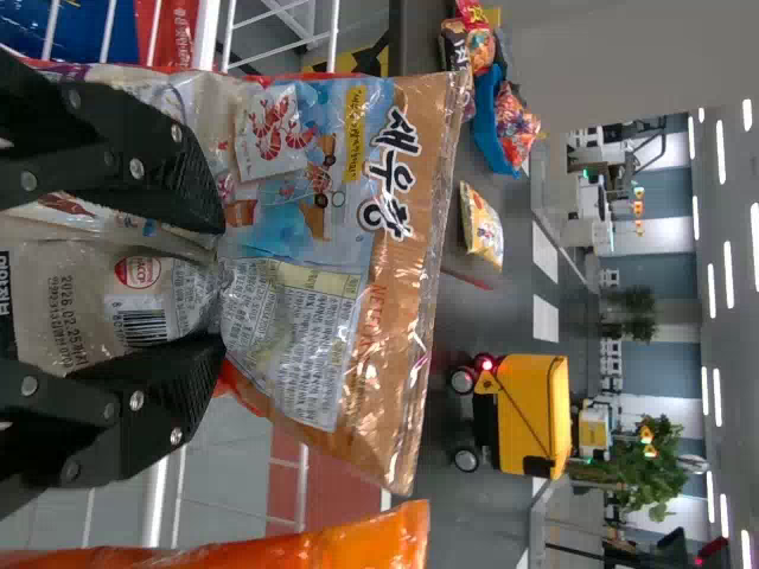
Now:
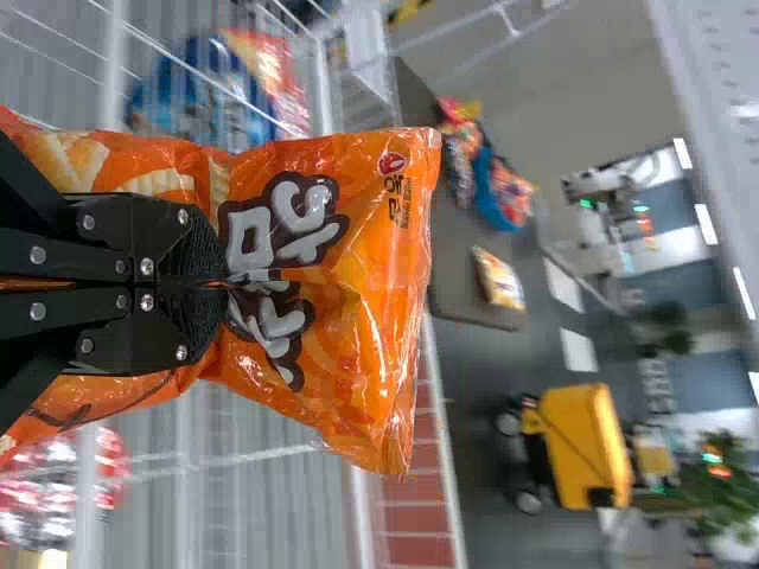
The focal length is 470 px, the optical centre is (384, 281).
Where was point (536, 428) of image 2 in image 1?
[488, 389]
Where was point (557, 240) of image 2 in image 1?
[550, 205]
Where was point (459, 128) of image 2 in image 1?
[472, 32]
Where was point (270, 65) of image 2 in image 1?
out of view
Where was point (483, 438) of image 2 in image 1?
[436, 392]
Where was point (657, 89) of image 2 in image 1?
[712, 35]
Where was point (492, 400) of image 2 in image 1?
[451, 355]
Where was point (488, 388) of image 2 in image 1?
[448, 342]
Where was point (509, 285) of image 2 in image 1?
[489, 232]
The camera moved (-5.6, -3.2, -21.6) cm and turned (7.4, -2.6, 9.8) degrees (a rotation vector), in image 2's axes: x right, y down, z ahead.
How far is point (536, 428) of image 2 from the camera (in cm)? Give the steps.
Same point in image 1: (488, 389)
Lens distortion: small
With the camera's turn undone = (488, 389) rotated by (-7.4, 2.6, -9.8) degrees = (538, 434)
Parallax in y = 434 - 428 = 6 px, too small to triangulate
Estimated depth ≈ 306.3 cm
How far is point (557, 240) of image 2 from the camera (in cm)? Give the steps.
Same point in image 1: (550, 205)
Lens distortion: small
With the camera's turn undone = (550, 205) rotated by (-7.4, 2.6, -9.8) degrees = (561, 236)
Parallax in x = 561 - 557 = 4 px, too small to triangulate
Estimated depth ≈ 597.4 cm
